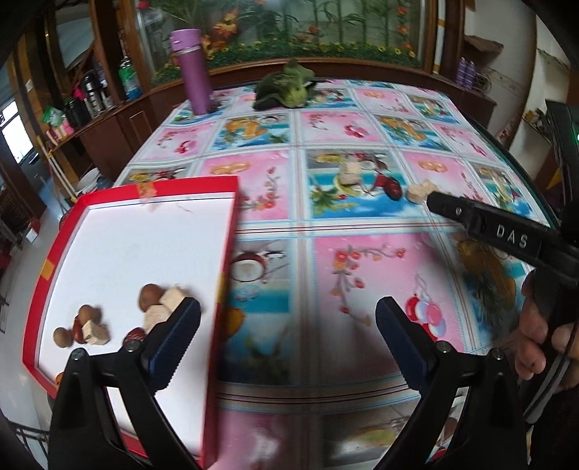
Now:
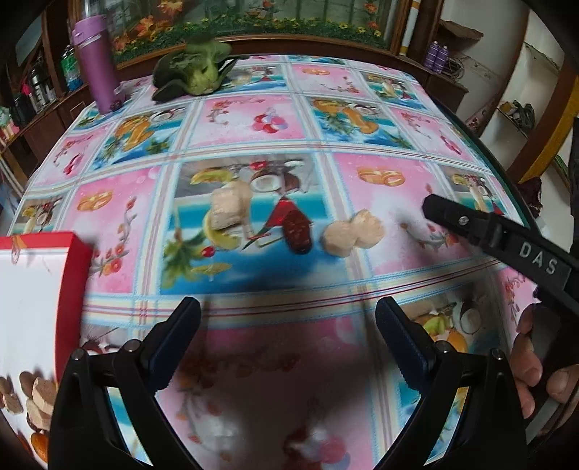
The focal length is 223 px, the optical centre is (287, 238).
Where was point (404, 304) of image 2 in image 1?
[454, 232]
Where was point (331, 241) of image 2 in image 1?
[413, 193]
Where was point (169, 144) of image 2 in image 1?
[287, 138]
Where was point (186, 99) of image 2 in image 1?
[282, 109]
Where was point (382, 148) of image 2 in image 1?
[430, 150]
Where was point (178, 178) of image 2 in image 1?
[307, 158]
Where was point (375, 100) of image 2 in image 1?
[421, 117]
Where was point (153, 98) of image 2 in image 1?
[253, 106]
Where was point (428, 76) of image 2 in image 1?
[460, 93]
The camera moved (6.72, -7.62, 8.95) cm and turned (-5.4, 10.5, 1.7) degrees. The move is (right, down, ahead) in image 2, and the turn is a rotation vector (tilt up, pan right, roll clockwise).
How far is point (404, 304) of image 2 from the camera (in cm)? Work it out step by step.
Same point in image 1: (454, 232)
Lens distortion: too large to triangulate
Depth: about 13.2 cm
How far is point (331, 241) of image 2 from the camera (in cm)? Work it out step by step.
Same point in image 1: (413, 193)
Lens distortion: too large to triangulate
Depth: about 13.8 cm
